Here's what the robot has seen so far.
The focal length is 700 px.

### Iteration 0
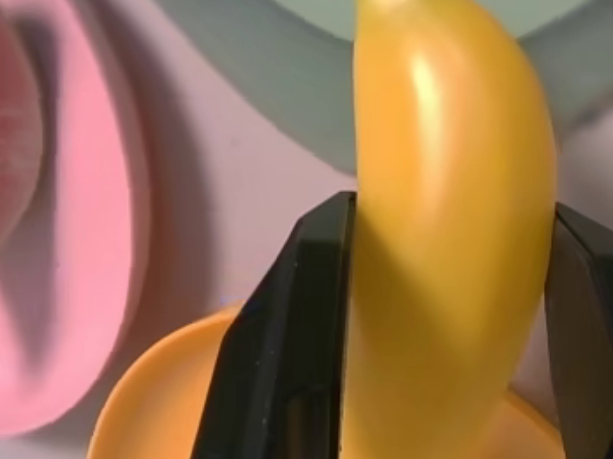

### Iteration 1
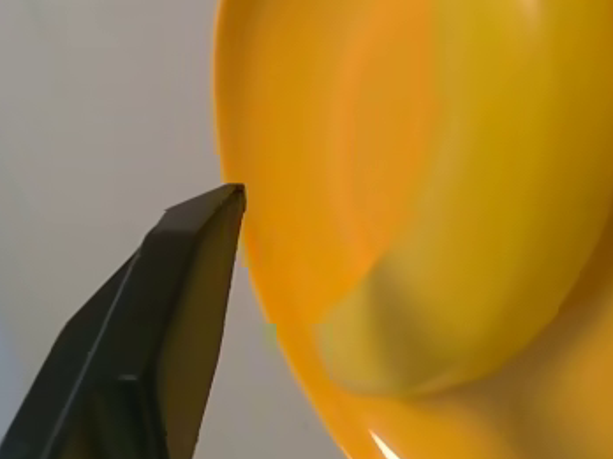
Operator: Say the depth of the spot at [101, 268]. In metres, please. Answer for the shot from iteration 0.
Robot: Looks like 0.250m.
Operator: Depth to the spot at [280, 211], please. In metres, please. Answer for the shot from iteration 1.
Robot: That's 0.201m.
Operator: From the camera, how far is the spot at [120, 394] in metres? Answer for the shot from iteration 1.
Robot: I'd estimate 0.084m.
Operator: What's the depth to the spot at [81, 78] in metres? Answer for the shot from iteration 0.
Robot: 0.235m, roughly.
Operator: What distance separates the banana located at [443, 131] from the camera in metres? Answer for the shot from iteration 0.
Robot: 0.107m or so.
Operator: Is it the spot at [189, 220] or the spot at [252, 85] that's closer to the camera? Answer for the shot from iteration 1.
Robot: The spot at [189, 220] is the nearer one.
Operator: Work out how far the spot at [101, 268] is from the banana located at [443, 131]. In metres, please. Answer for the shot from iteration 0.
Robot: About 0.171m, straight-line.
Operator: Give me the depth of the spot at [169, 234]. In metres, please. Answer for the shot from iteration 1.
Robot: It's 0.106m away.
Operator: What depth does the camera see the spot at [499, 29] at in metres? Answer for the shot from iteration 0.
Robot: Somewhere near 0.110m.
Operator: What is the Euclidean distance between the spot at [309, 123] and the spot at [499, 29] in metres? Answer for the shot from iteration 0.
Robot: I get 0.095m.
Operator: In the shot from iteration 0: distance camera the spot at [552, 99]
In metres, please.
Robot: Around 0.162m.
